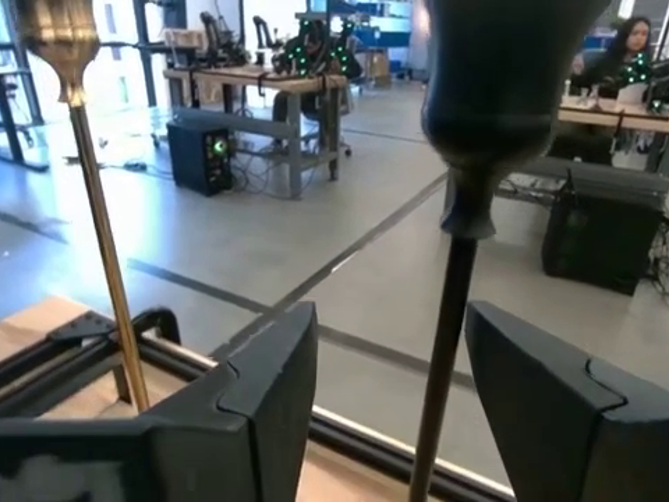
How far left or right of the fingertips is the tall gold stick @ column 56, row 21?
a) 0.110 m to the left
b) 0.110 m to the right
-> a)
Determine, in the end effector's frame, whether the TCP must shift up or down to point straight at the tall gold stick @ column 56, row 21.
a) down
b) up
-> b)
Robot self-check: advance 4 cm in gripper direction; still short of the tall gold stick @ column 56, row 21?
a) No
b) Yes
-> b)
